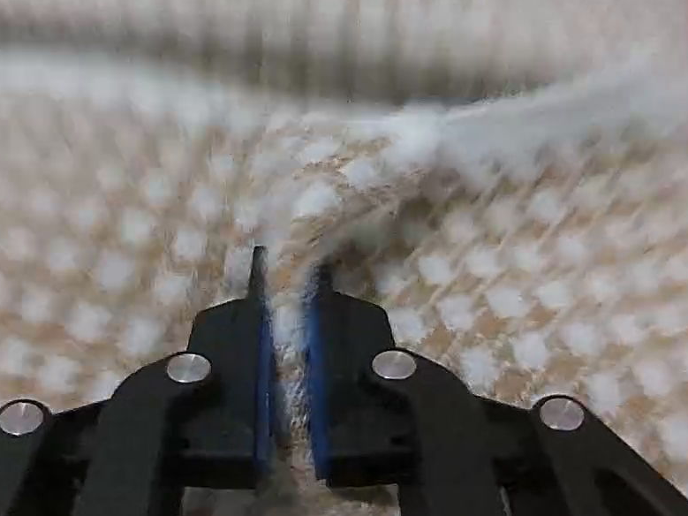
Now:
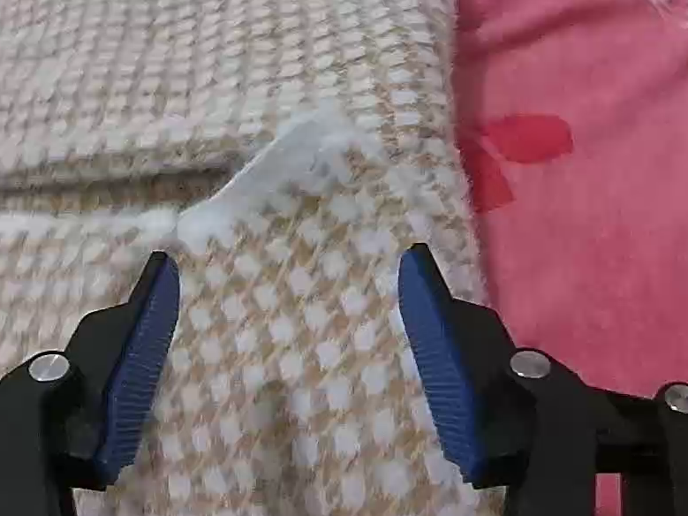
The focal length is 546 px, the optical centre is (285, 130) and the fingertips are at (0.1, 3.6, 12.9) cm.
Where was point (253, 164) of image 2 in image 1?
[571, 92]
